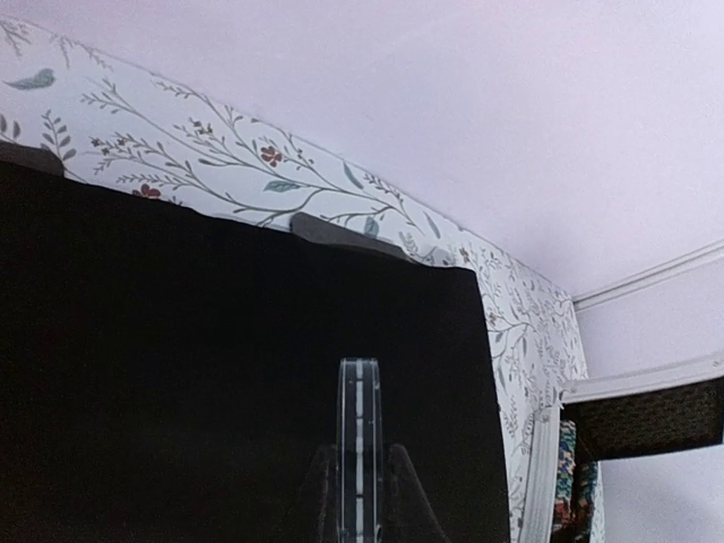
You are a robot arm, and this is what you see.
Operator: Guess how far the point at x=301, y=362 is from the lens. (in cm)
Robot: approximately 20 centimetres
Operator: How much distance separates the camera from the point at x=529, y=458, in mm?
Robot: approximately 365 millimetres
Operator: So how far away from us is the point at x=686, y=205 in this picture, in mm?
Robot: approximately 402 millimetres
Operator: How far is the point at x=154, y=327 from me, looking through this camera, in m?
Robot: approximately 0.15 metres
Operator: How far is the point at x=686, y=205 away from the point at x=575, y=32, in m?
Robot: approximately 0.40 metres
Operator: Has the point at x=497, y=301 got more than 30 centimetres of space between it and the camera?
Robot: yes
